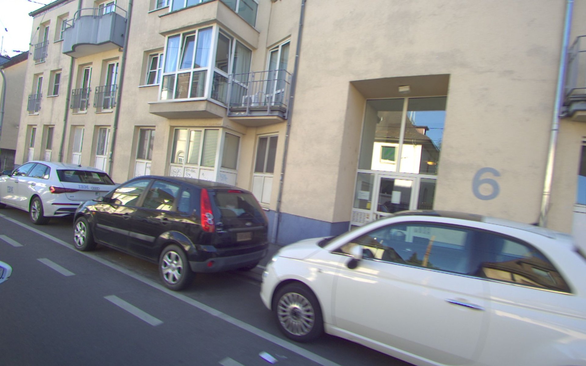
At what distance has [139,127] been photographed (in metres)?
11.2

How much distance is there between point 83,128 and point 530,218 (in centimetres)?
1640

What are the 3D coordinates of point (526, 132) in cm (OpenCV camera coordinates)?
(424, -104, 551)

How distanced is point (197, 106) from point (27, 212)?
4.73 m

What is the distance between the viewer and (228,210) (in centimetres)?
450

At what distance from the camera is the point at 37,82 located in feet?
54.9

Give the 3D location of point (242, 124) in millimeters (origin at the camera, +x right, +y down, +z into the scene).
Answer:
(-1633, -1994, 9424)

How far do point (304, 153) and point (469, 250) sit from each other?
563 cm

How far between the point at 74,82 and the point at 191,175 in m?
9.20

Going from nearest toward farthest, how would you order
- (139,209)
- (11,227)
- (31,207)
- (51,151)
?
(139,209) → (11,227) → (31,207) → (51,151)

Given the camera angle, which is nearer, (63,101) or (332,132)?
(332,132)

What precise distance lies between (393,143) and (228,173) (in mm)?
6628

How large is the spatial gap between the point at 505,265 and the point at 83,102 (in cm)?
1609

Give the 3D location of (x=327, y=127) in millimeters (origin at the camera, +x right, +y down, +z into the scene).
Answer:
(821, -1513, 7362)

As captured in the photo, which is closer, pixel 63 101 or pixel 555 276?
pixel 555 276

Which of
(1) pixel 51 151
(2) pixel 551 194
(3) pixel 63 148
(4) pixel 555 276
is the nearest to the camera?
(4) pixel 555 276

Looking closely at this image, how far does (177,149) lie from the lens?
10201 mm

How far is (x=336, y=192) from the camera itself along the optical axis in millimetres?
7160

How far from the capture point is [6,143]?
21.5 meters

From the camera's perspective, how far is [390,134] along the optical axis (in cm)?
1200

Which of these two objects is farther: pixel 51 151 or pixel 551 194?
pixel 51 151

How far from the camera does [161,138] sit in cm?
1035

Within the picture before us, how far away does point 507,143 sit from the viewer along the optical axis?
559 cm
